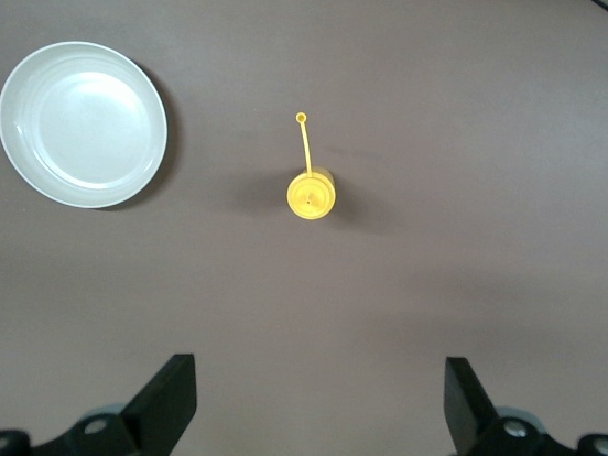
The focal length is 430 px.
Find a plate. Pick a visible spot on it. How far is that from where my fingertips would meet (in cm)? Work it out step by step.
Where the fingertips would meet: at (323, 366), depth ~ 16.4 cm
Plate: at (83, 129), depth ~ 53.3 cm
Forward = object depth - fingertip depth = 53.3 - 16.4 = 36.9 cm
Right of the fingertips ~ -32.9 cm
Down from the fingertips ~ -16.3 cm
Distance = sqrt(forward**2 + right**2 + down**2) = sqrt(36.9**2 + (-32.9)**2 + (-16.3)**2) = 52.1 cm
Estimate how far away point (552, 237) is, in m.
0.584
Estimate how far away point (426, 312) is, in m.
0.590
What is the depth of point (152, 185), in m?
0.552
